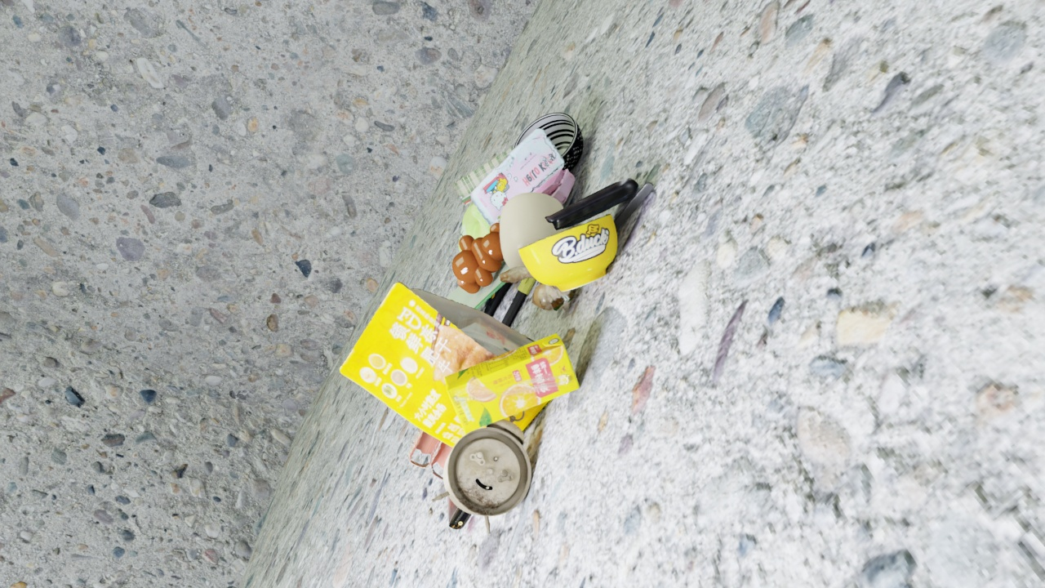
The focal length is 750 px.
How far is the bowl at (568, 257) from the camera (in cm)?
88.6
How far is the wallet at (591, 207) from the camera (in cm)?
90.9
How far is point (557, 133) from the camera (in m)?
1.22
